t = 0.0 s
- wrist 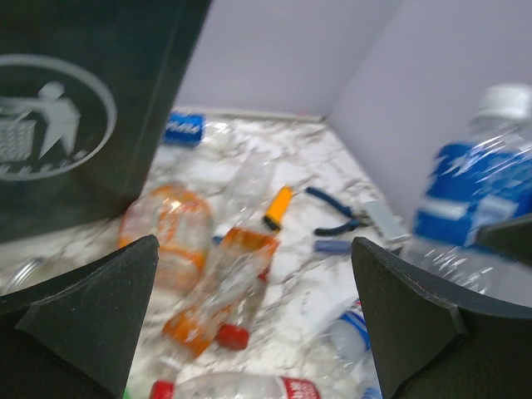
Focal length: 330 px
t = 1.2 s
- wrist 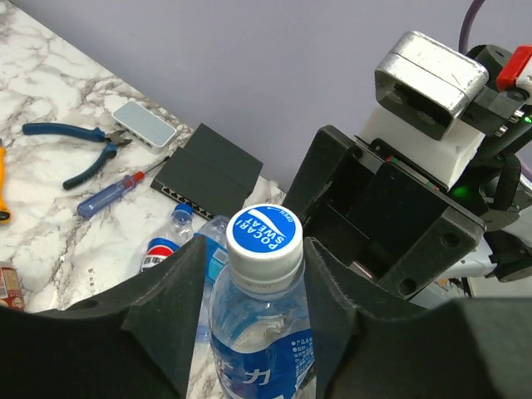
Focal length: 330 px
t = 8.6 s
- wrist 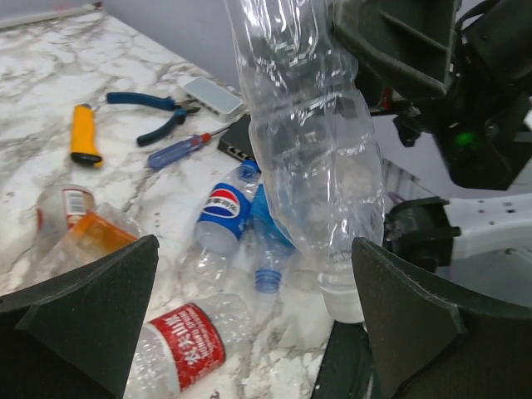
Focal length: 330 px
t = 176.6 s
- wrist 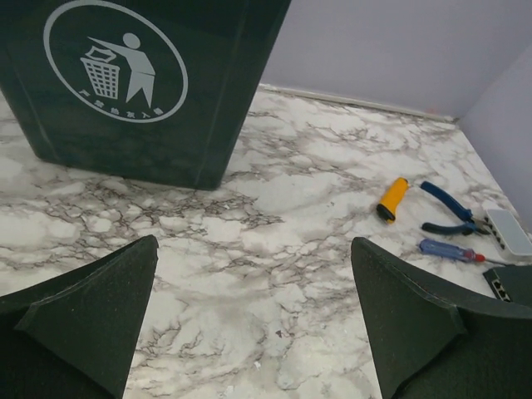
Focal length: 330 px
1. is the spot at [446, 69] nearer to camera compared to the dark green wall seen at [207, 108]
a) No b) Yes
a
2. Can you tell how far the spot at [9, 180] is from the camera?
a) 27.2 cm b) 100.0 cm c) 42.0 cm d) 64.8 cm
c
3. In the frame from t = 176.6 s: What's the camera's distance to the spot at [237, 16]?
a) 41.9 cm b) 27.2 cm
b
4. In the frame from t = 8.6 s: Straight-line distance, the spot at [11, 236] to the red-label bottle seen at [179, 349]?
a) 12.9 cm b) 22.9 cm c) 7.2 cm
b
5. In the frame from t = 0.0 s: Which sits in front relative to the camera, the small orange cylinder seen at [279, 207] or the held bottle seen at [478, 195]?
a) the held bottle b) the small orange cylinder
a
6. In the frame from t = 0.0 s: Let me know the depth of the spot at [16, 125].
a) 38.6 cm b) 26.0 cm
b
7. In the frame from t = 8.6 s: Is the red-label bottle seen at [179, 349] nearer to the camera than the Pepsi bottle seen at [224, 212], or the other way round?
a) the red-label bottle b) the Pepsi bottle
a
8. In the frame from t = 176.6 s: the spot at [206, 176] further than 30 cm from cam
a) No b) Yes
b
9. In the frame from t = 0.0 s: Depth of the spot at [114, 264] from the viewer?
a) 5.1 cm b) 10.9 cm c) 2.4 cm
b
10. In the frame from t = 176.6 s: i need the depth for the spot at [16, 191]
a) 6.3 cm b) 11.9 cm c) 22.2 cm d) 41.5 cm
d
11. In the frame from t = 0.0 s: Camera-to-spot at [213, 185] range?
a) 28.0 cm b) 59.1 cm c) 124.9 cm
b
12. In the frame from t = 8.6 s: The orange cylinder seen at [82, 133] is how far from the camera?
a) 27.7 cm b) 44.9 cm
b
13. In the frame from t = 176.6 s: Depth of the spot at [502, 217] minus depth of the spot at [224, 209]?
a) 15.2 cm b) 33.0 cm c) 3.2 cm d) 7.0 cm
a
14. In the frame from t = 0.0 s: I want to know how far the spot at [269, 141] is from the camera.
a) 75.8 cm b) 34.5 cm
a
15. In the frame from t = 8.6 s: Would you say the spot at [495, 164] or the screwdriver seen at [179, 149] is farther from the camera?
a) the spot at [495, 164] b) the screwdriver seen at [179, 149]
b
